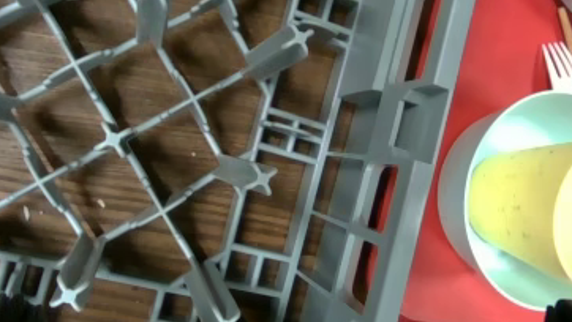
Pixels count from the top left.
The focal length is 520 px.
> In this picture, how far from the camera is the surface at x=98, y=321? I need it in centimetres. Digits only.
25.5
> Estimate the real-world distance between the surface at x=338, y=103 and the surface at x=411, y=280. I need it in centimetres. Digits only.
11.6
> Is the distance from the camera to the surface at x=338, y=103 smaller than the distance from the camera to the surface at x=282, y=32?
no
> What's the depth to the surface at x=411, y=280? I need it in centimetres. Digits only.
30.4
> Where along the depth axis is the surface at x=210, y=0, counting from the camera? I need it in centimetres. Digits only.
23.4
> Straight-line distance, the surface at x=98, y=321 to the surface at x=109, y=150? I need it in centimetres. Digits only.
8.4
> What is the distance between the camera and the surface at x=109, y=150? I need it in centimetres. Digits only.
25.4
> What distance separates the surface at x=46, y=101 from the camera? I need it in centimetres. Digits only.
24.7
